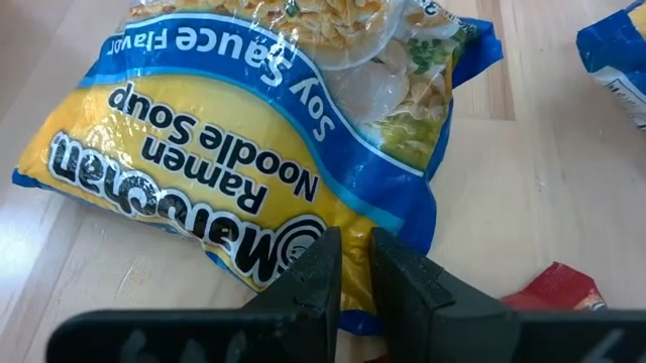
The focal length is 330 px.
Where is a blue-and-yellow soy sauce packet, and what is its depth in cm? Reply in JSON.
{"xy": [252, 131], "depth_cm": 8.7}
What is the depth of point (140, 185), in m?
0.09
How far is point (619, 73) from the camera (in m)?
0.11
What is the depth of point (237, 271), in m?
0.09
